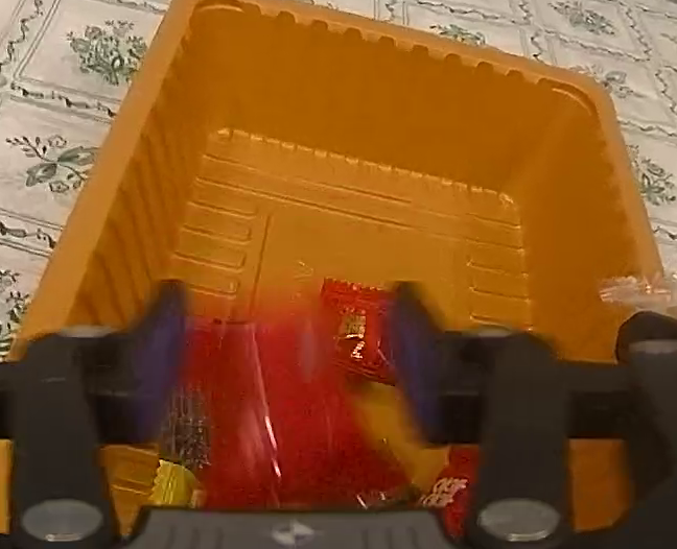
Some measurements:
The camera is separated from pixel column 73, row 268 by 22.3 cm.
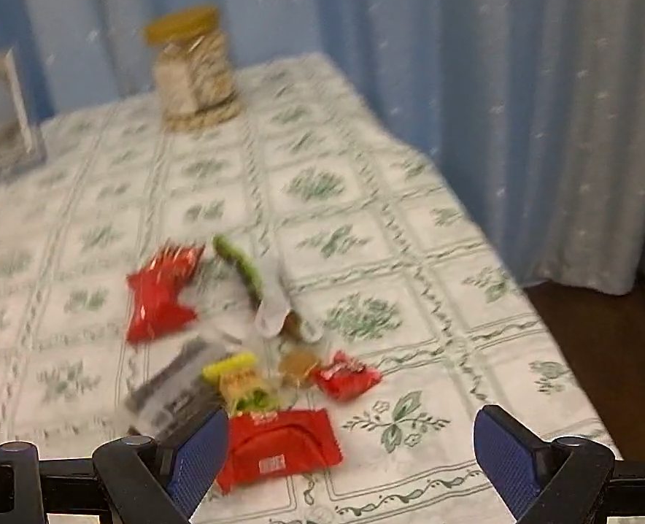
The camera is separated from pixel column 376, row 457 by 26.5 cm.
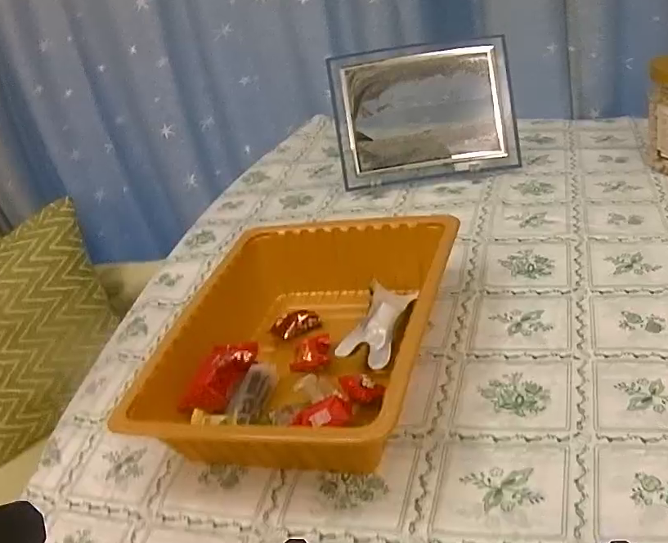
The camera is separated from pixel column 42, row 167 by 131.4 cm.
